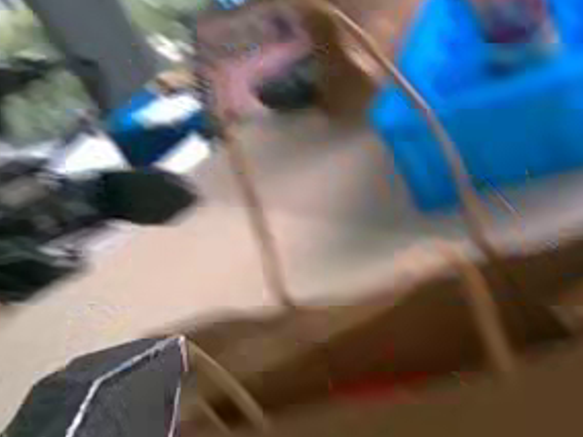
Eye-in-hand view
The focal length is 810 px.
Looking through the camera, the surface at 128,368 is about 3.4 in away.
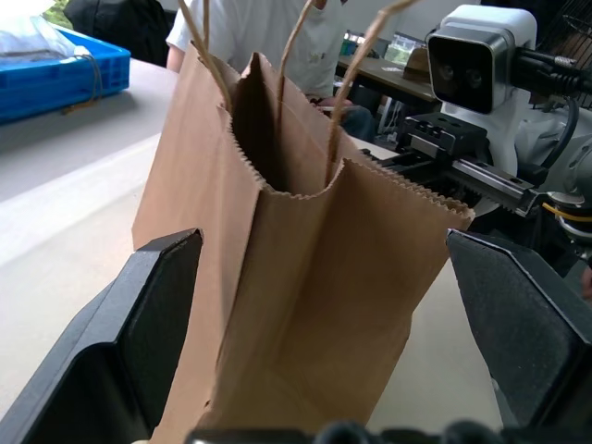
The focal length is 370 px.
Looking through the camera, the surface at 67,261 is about 9.6 in away.
